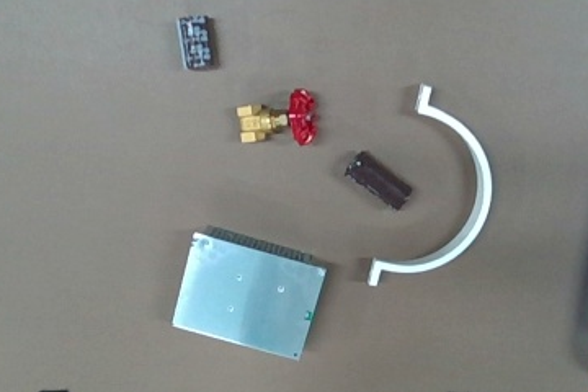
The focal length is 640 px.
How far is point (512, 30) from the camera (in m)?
0.59
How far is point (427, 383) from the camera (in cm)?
65.8
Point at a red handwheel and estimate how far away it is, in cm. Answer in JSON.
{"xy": [301, 100], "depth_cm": 57.0}
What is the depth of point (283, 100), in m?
0.61
